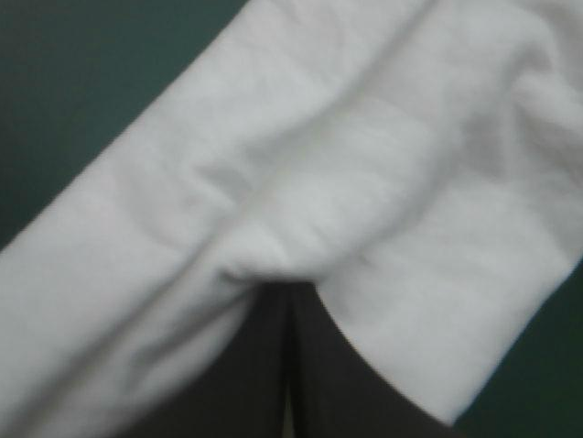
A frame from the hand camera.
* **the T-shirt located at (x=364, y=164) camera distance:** 4.6 in
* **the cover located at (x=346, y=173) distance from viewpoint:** 4.6 in
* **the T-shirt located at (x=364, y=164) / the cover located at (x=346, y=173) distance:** 0.2 in
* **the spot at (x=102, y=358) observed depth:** 4.2 in
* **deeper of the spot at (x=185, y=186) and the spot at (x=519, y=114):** The spot at (x=519, y=114)
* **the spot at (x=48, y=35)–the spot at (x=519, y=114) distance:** 5.1 in
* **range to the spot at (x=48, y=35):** 4.4 in
